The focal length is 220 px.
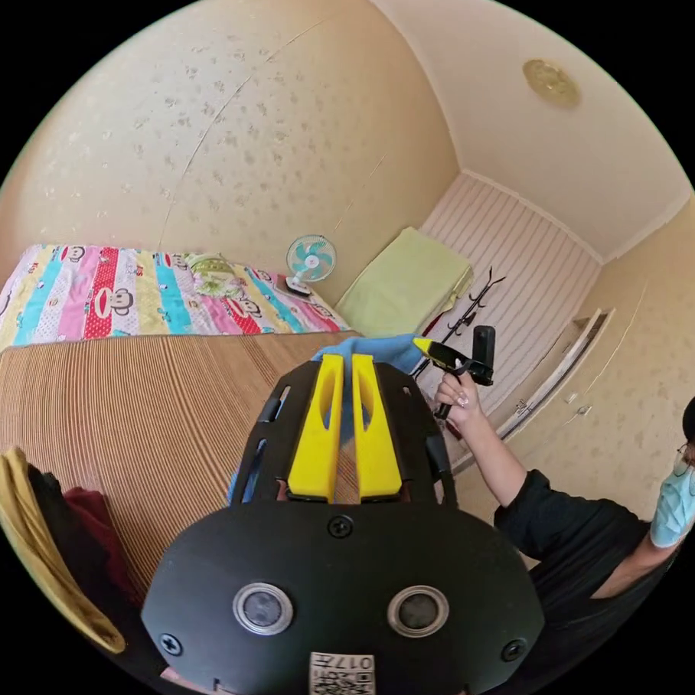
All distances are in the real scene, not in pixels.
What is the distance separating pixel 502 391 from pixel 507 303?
94.5 centimetres

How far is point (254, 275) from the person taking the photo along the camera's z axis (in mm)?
1264

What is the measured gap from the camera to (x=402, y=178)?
154.0 centimetres

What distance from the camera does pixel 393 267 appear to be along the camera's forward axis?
2059 mm

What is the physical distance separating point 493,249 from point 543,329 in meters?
1.01

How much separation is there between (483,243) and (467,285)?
22.15 inches

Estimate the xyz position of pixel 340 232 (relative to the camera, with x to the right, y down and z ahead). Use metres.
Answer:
(-0.061, -0.923, 1.602)

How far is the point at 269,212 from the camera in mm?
1124

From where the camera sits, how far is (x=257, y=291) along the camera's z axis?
3.708 feet

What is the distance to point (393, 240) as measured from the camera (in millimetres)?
2085

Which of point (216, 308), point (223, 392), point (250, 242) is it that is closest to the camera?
point (223, 392)

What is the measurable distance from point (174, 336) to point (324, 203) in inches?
50.52

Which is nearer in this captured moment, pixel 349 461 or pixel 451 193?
pixel 349 461

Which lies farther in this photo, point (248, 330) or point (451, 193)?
point (451, 193)

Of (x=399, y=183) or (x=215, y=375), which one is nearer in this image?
(x=215, y=375)

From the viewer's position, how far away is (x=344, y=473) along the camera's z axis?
21.26 inches

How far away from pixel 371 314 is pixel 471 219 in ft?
5.27

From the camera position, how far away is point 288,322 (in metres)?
1.07

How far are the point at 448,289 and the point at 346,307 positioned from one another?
1.04 m

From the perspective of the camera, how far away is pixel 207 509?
0.30 meters

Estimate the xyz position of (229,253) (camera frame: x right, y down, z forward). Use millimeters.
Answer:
(-716, -575, 1137)

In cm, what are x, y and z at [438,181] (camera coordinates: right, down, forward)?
(95.3, -179.5, 180.0)

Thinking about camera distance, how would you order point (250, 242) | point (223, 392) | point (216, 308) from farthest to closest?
1. point (250, 242)
2. point (216, 308)
3. point (223, 392)
